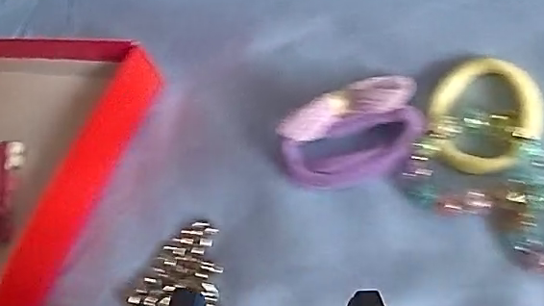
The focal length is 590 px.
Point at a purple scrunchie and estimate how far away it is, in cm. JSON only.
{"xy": [347, 167], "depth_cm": 19.8}
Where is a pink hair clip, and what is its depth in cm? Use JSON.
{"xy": [5, 159], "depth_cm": 28.5}
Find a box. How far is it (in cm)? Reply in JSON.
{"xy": [74, 98], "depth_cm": 29.8}
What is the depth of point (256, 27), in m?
0.259
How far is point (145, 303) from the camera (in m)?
0.211
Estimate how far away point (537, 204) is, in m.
0.164
